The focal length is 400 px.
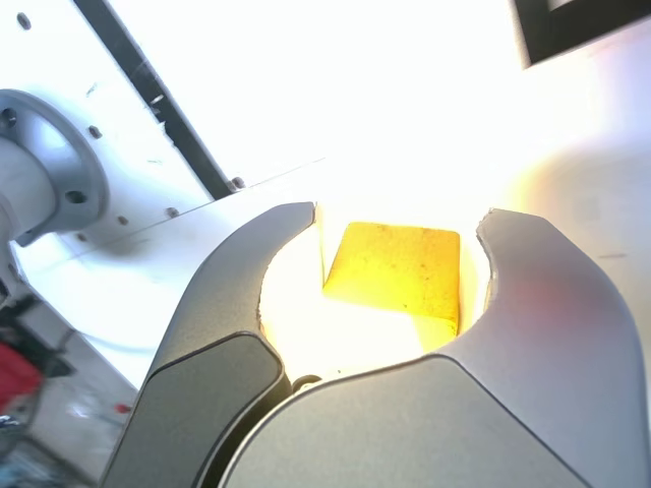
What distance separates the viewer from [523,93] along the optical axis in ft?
0.559

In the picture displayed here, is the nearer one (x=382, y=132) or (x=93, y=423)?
(x=382, y=132)

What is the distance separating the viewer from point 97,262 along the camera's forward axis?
1.129 ft

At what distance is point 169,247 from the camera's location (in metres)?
0.302

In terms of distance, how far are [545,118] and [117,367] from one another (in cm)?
48.0

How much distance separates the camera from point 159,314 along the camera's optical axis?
0.362 meters

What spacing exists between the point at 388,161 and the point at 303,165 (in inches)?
1.89

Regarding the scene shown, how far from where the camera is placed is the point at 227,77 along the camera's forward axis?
208 mm

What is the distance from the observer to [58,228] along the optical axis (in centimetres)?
29.9

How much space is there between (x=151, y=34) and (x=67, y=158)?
0.110m

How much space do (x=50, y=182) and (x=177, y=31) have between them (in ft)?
0.474

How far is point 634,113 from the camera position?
0.163 m

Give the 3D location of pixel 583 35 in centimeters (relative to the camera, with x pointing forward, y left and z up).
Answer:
(15.3, -10.1, 8.1)

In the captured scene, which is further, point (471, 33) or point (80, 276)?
point (80, 276)

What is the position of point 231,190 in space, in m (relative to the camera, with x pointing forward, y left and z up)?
(0.252, 0.058, 0.034)

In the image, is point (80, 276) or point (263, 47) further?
point (80, 276)

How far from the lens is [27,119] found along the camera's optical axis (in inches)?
9.86
